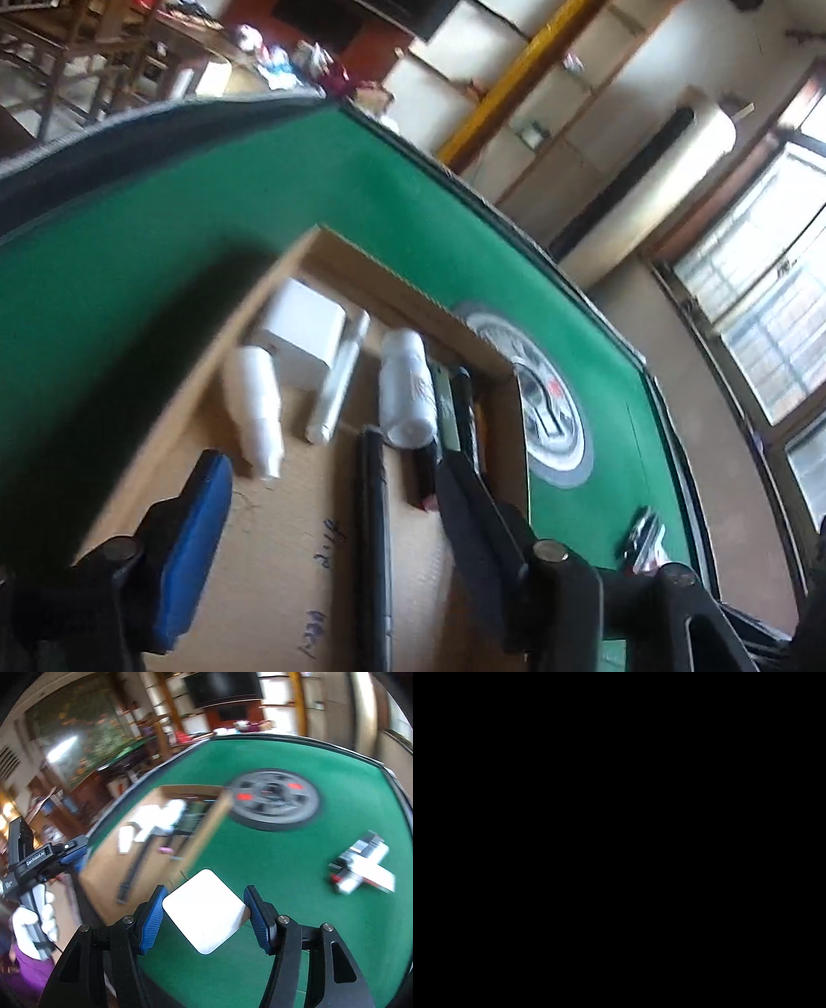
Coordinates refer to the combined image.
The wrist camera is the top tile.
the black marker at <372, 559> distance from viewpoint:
0.203 meters
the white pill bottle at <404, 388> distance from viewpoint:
0.274 meters
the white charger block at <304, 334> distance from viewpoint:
0.250 meters
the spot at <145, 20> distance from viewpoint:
1.090 meters
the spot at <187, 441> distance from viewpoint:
0.188 meters
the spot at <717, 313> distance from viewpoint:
1.735 meters
